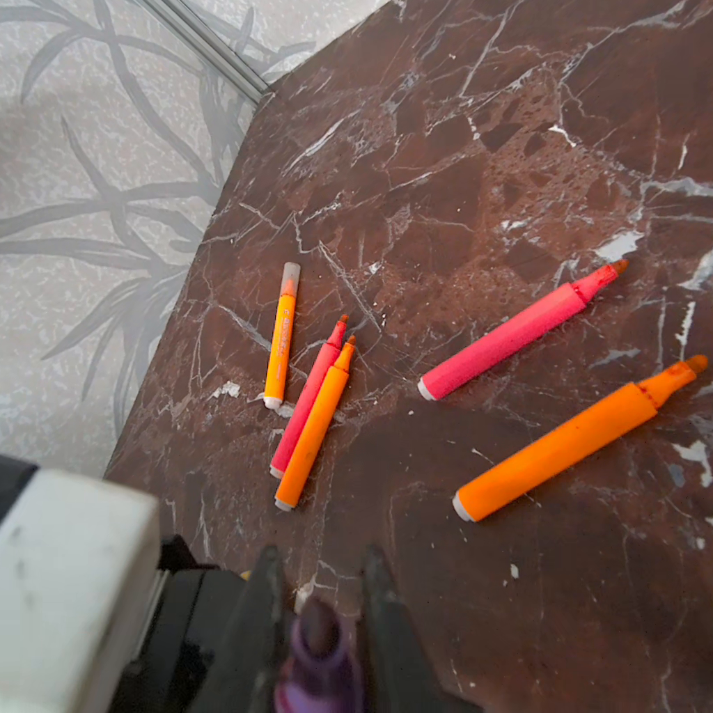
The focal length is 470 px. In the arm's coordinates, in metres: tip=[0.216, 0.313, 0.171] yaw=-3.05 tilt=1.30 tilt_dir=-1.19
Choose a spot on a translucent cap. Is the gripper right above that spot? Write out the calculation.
Translucent cap: at (293, 273)
Spot straight below the gripper: (309, 567)
Offset right in the picture ~ -0.169 m
Offset up in the picture ~ 0.286 m
Picture right, in the arm's axes = (cos(yaw), sin(yaw)) = (cos(-3.05), sin(-3.05)) = (-0.996, -0.091)
Picture up, in the arm's axes = (-sin(yaw), cos(yaw)) = (0.091, -0.996)
Move = offset right * picture right + offset up * picture up = -0.169 * (-0.996, -0.091) + 0.286 * (0.091, -0.996) = (0.194, -0.269) m
Target = tip + move = (0.216, 0.313) + (0.194, -0.269) = (0.410, 0.044) m
Distance to move = sqrt(0.194**2 + (-0.269)**2) = 0.332 m
Lined up (within 0.02 m)? 0.332 >= 0.02, so no
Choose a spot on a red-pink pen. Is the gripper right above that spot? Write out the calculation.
Red-pink pen: at (311, 395)
Spot straight below the gripper: (309, 567)
Offset right in the picture ~ -0.144 m
Offset up in the picture ~ 0.153 m
Picture right, in the arm's axes = (cos(yaw), sin(yaw)) = (cos(-3.05), sin(-3.05)) = (-0.996, -0.091)
Picture up, in the arm's axes = (-sin(yaw), cos(yaw)) = (0.091, -0.996)
Move = offset right * picture right + offset up * picture up = -0.144 * (-0.996, -0.091) + 0.153 * (0.091, -0.996) = (0.157, -0.139) m
Target = tip + move = (0.216, 0.313) + (0.157, -0.139) = (0.373, 0.174) m
Distance to move = sqrt(0.157**2 + (-0.139)**2) = 0.210 m
Lined up (within 0.02 m)? 0.210 >= 0.02, so no
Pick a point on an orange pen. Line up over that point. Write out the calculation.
Orange pen: at (283, 333)
Spot straight below the gripper: (309, 567)
Offset right in the picture ~ -0.179 m
Offset up in the picture ~ 0.224 m
Picture right, in the arm's axes = (cos(yaw), sin(yaw)) = (cos(-3.05), sin(-3.05)) = (-0.996, -0.091)
Picture up, in the arm's axes = (-sin(yaw), cos(yaw)) = (0.091, -0.996)
Move = offset right * picture right + offset up * picture up = -0.179 * (-0.996, -0.091) + 0.224 * (0.091, -0.996) = (0.199, -0.207) m
Target = tip + move = (0.216, 0.313) + (0.199, -0.207) = (0.415, 0.106) m
Distance to move = sqrt(0.199**2 + (-0.207)**2) = 0.287 m
Lined up to begin with (within 0.02 m)? 0.287 >= 0.02, so no
